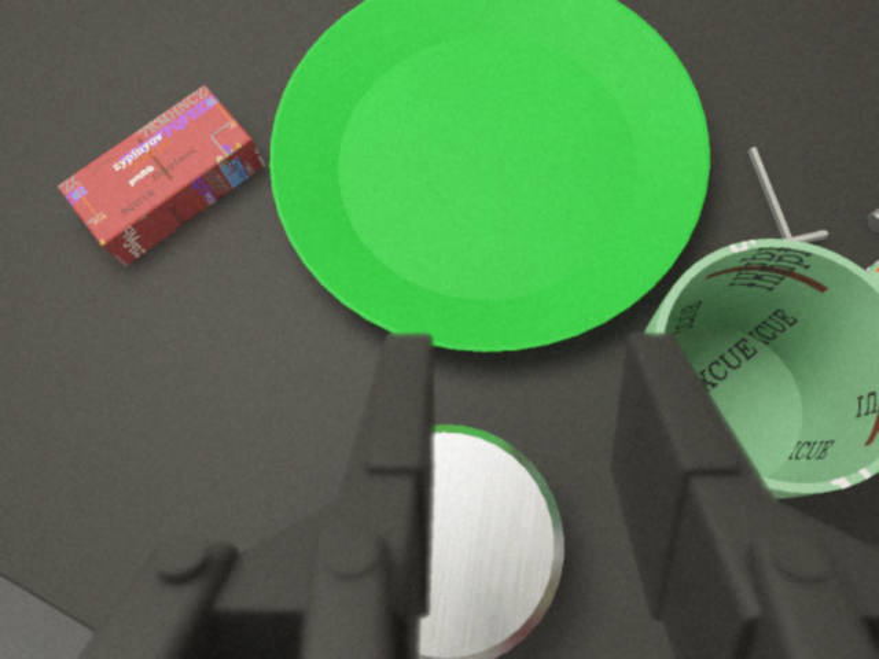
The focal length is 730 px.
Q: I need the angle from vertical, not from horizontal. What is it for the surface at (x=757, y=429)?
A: 90 degrees
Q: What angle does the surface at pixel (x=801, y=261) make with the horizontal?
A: 90 degrees
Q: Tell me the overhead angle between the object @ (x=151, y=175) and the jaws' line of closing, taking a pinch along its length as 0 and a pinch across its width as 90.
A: 40 degrees
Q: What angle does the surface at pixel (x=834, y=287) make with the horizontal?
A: 89 degrees
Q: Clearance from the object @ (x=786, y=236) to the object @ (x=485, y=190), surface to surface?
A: 2.9 cm
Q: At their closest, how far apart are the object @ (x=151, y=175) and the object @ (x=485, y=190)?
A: 0.8 cm
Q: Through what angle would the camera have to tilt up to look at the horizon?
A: 72 degrees
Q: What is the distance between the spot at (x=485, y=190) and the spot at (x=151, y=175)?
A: 15.0 cm
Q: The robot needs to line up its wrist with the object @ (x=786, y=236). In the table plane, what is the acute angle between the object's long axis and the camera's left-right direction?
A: 78 degrees
